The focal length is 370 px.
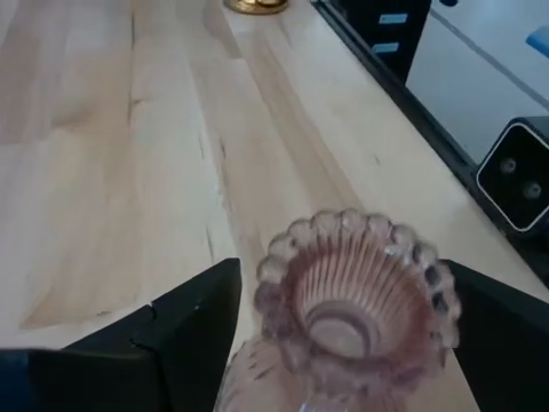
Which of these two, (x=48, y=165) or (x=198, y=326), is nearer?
(x=198, y=326)

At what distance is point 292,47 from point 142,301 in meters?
0.283

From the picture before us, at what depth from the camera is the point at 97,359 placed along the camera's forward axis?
0.047m

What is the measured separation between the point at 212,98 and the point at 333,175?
12.2 centimetres

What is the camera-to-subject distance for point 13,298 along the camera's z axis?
17.7cm

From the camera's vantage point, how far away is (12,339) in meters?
0.163

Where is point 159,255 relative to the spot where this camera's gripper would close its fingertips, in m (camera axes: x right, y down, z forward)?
(-0.078, 0.006, 0.089)

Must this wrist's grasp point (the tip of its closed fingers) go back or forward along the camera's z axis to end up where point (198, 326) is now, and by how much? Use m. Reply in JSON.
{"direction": "back", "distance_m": 0.032}

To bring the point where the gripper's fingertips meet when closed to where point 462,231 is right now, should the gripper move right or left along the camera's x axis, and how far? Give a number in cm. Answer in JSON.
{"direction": "right", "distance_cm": 8.8}

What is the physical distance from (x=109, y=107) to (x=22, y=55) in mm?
109

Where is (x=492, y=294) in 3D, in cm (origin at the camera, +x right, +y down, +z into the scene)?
(4.8, 1.9, 7.7)

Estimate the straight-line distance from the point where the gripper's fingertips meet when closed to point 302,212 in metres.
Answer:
0.110

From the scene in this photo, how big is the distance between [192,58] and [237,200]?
0.177 metres

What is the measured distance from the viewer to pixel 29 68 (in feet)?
1.012

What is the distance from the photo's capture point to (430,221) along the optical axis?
21.0 centimetres

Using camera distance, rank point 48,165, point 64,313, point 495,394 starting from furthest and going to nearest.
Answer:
point 48,165 → point 64,313 → point 495,394

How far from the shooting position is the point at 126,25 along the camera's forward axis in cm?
37.0

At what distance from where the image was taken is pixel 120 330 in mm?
66

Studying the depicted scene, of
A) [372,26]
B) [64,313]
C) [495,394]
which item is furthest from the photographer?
[372,26]

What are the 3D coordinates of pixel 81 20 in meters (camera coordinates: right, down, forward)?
(-0.185, -0.179, 0.372)

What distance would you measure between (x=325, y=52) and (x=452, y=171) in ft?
0.621

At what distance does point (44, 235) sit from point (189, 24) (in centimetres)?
27.0

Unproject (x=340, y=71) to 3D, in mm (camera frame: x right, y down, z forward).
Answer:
(61, -123, 337)

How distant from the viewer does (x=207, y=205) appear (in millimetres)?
221

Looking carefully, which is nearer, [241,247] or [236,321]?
[236,321]

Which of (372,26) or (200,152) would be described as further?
(372,26)

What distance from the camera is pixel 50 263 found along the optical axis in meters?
0.190
